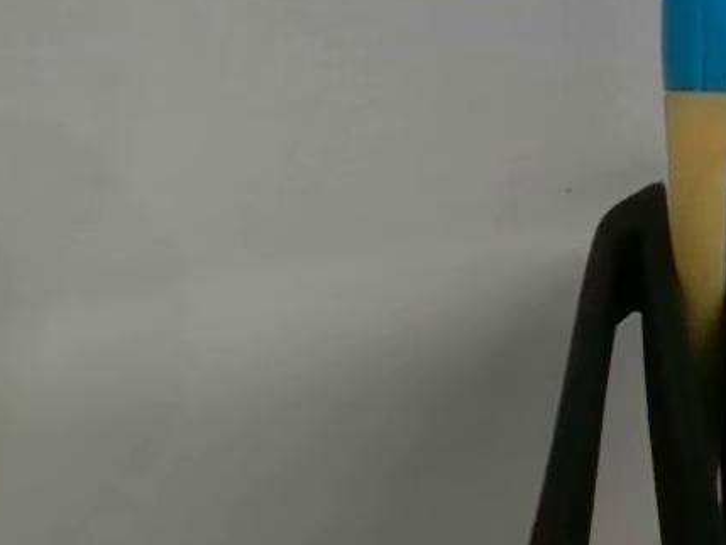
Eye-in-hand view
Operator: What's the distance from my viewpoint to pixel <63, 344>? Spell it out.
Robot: One hundred forty-three millimetres
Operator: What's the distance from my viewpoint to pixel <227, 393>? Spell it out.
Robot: One hundred forty-two millimetres
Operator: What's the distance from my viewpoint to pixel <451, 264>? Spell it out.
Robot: One hundred forty-one millimetres
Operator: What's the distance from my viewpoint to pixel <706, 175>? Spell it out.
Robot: One hundred three millimetres
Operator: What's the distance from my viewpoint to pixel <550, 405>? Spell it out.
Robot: One hundred thirty-nine millimetres
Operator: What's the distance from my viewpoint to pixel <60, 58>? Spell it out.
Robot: One hundred forty-four millimetres
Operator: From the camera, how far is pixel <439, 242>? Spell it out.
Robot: One hundred forty-one millimetres
